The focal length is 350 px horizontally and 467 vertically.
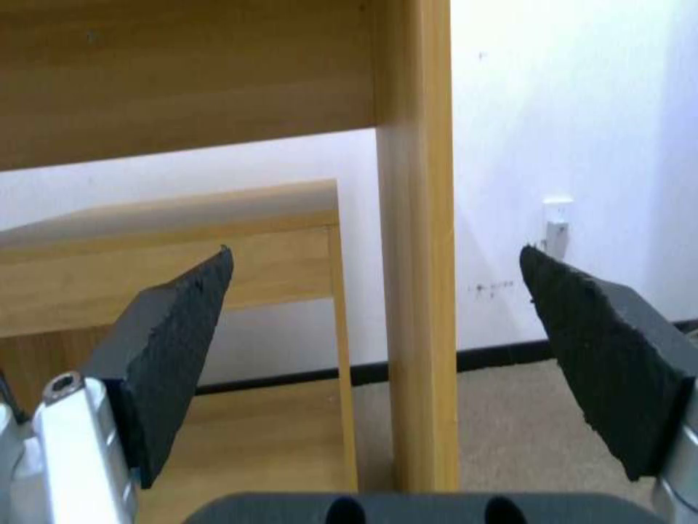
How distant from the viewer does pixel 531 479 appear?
0.750 metres

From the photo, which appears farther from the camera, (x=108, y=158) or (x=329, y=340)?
(x=329, y=340)

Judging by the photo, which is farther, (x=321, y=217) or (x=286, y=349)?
(x=286, y=349)

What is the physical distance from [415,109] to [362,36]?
34.8 cm

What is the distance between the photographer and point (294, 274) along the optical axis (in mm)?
479

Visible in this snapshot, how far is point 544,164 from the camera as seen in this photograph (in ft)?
3.290

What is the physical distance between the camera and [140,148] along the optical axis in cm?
63.6

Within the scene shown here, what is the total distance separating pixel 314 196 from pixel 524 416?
0.715 metres

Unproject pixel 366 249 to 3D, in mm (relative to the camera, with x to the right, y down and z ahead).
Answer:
(42, -28, 1003)

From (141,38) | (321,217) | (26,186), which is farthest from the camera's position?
(26,186)

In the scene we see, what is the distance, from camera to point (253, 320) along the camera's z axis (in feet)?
3.319

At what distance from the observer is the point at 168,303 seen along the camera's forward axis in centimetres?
8.9

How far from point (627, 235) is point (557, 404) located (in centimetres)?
46.9

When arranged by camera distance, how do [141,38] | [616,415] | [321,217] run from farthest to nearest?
1. [141,38]
2. [321,217]
3. [616,415]

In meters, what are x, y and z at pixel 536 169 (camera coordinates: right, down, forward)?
(0.528, -0.201, 1.003)

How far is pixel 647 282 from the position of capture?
1108 millimetres

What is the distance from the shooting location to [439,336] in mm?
345

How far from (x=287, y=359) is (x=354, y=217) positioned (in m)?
0.374

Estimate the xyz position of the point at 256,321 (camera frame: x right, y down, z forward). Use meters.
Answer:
(-0.276, 0.126, 1.012)

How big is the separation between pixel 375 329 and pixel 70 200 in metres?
0.855

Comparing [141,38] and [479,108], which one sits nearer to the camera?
[141,38]

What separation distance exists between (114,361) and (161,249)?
43.4 cm

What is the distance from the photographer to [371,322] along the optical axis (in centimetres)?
104.9
